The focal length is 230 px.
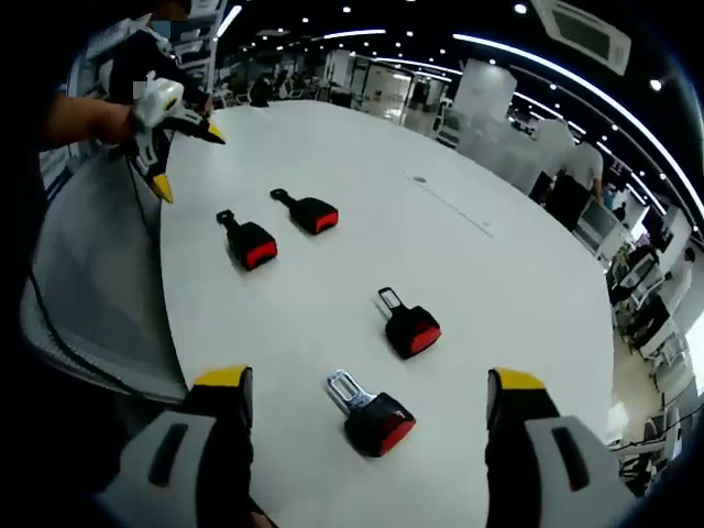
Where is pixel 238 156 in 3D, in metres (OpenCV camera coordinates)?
(-0.350, -0.327, 0.552)

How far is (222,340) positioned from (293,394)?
95mm

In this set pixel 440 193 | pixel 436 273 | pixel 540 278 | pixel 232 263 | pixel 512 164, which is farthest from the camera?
pixel 512 164

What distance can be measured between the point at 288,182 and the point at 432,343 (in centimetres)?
42.3

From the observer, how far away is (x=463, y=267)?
362 millimetres

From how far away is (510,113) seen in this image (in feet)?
7.865

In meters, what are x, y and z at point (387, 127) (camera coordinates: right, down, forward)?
(0.168, -0.835, 1.173)

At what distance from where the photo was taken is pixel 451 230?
1.435 feet

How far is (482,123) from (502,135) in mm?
368

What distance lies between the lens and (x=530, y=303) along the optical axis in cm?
33.3

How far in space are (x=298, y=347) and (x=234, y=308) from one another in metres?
0.089

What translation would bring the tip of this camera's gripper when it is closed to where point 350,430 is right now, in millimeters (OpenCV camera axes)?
(-11, 77, 41)

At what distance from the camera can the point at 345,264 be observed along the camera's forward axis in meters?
0.319

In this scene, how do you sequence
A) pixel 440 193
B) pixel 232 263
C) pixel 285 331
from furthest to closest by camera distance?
1. pixel 440 193
2. pixel 232 263
3. pixel 285 331

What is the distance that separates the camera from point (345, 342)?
237 mm

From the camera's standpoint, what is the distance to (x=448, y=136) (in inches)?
124.03

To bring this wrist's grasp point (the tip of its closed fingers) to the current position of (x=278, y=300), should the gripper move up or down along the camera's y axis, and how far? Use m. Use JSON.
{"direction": "up", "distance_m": 0.026}

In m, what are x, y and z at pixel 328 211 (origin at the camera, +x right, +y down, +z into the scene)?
(-0.048, -0.090, 0.352)

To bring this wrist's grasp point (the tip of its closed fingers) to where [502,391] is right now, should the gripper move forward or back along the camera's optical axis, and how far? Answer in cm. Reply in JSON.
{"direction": "back", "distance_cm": 4.6}

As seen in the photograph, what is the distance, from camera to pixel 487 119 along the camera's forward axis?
2.656m

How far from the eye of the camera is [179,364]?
0.175 meters

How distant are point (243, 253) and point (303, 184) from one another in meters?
0.260

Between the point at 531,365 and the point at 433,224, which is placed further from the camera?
the point at 433,224

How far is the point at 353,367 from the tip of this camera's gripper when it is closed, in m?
0.101

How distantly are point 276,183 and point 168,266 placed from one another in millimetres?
289

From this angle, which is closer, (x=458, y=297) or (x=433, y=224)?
(x=458, y=297)

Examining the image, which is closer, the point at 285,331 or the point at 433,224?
the point at 285,331
